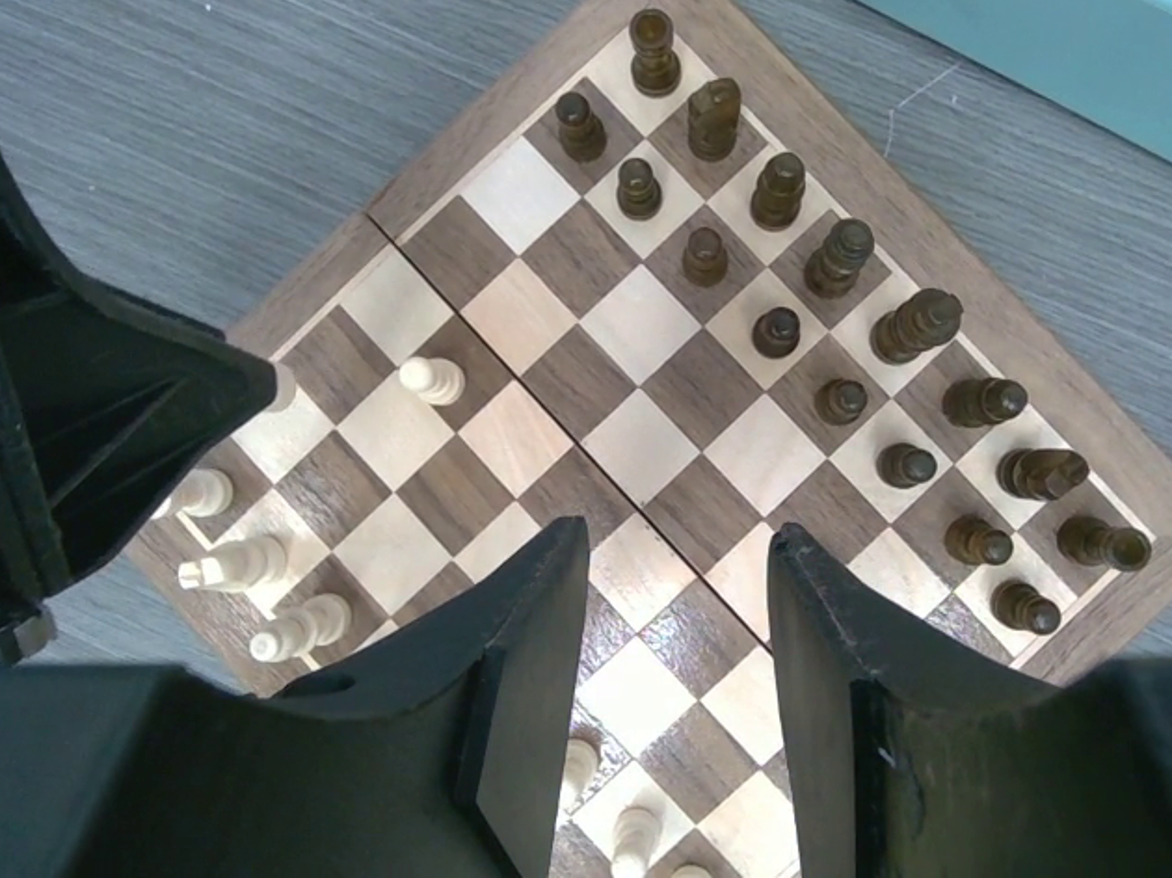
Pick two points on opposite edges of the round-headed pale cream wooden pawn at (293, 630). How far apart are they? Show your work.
Physical span ≈ 3.4 cm
Edges: (250, 648), (349, 609)
Span in the image = sqrt((349 - 250)^2 + (648 - 609)^2) = 106 px
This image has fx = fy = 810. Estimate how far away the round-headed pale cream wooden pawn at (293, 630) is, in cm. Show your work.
Distance from the camera = focal length * physical span / span in the image = 810 * 3.4 / 106 = 26.0 cm
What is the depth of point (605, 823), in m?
0.272
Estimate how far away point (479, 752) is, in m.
0.072
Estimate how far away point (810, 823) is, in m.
0.098
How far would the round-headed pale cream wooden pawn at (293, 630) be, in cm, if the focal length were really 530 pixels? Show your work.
Distance from the camera = focal length * physical span / span in the image = 530 * 3.4 / 106 = 17.0 cm
